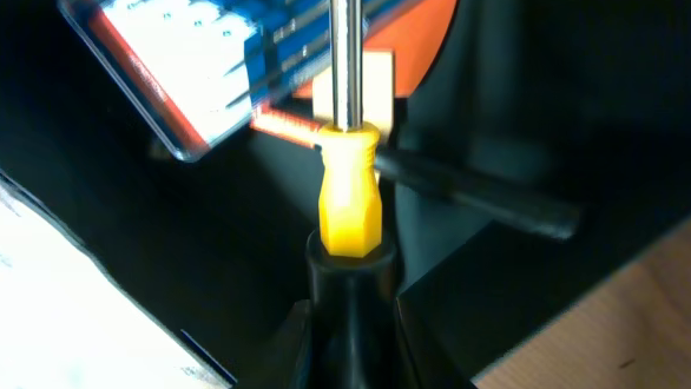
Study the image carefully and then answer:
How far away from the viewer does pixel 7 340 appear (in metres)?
0.20

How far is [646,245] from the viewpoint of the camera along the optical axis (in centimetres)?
12.4

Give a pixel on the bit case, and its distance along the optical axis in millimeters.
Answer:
(211, 66), 149 millimeters

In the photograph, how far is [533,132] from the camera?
0.19m

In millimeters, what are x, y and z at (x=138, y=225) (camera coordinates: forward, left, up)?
(144, 78, -12)

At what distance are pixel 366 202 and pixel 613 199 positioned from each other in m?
0.13

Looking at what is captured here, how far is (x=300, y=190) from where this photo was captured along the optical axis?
0.19 meters

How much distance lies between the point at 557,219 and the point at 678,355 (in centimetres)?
17.7

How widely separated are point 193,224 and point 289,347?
0.404 ft

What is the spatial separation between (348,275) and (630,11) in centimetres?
19.6

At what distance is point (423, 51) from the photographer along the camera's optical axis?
0.17m

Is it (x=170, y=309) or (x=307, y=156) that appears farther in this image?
(x=307, y=156)

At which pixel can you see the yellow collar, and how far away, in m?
(351, 202), 0.075 m

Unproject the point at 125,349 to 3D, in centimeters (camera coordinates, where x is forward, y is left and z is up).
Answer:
(20.4, 11.7, -8.3)

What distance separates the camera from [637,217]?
13.8 centimetres

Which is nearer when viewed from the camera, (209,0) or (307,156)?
(209,0)

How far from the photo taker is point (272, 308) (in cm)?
17.8

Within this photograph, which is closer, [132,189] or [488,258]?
[132,189]

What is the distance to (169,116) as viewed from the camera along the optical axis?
0.489 feet
